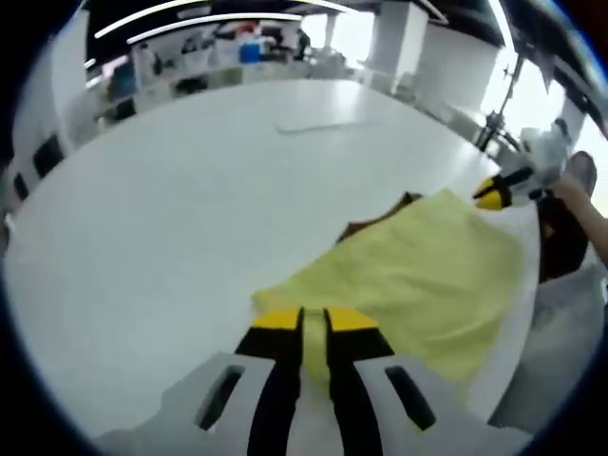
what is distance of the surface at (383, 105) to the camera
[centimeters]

66.1

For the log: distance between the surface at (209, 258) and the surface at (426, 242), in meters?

0.252

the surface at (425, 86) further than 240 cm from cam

yes

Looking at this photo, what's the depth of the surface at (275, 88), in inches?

25.9

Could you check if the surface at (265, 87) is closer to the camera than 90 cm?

yes

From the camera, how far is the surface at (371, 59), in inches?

125.5

